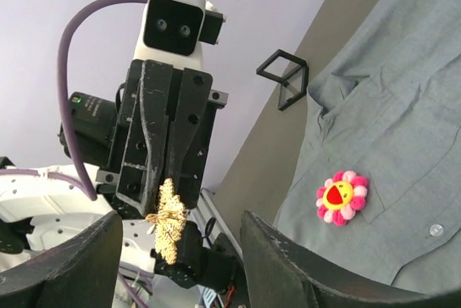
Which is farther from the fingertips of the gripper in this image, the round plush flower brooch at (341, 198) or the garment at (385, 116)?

The garment.

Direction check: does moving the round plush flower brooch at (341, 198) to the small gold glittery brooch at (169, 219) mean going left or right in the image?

Left.

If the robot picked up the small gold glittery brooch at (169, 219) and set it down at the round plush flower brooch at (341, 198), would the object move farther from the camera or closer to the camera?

Farther.

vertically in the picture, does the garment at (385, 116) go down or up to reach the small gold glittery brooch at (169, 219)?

Down.

